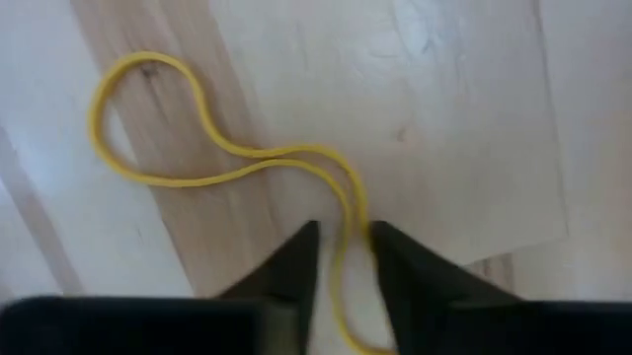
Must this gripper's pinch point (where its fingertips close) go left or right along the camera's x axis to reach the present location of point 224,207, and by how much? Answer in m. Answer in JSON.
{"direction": "left", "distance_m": 0.037}

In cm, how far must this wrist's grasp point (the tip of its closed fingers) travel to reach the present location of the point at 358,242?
1.1

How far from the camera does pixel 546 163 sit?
0.10 m

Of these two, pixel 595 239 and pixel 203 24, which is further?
pixel 595 239

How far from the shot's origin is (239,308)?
0.113 feet

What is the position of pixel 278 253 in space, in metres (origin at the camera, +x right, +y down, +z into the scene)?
(-0.009, 0.018, 0.077)

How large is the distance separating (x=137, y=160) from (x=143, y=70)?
2.4 centimetres

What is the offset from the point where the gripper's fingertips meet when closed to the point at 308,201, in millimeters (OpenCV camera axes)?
(-13, -12, -15)

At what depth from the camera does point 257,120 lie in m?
0.09

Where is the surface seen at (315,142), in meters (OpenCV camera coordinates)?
(0.000, -0.010, 0.090)

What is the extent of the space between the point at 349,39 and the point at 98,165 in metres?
0.08

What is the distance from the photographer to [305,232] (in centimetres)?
9.2

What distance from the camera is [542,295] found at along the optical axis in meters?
0.11

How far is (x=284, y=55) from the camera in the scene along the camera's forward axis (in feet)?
0.28

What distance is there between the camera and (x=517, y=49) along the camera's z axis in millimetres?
88

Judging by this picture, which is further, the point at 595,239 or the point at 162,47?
the point at 595,239

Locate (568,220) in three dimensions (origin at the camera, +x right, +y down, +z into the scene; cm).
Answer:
(8.1, 1.3, 10.1)

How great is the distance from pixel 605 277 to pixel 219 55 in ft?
0.46

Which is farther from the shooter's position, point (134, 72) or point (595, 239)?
point (595, 239)

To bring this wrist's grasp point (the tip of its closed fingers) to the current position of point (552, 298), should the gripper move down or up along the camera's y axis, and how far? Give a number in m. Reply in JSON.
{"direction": "down", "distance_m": 0.022}

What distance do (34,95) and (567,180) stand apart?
0.504 ft

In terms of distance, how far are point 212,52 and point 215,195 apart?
0.127ft

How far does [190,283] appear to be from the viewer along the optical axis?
0.10 meters

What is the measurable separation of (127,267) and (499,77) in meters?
0.12

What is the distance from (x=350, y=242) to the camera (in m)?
0.10
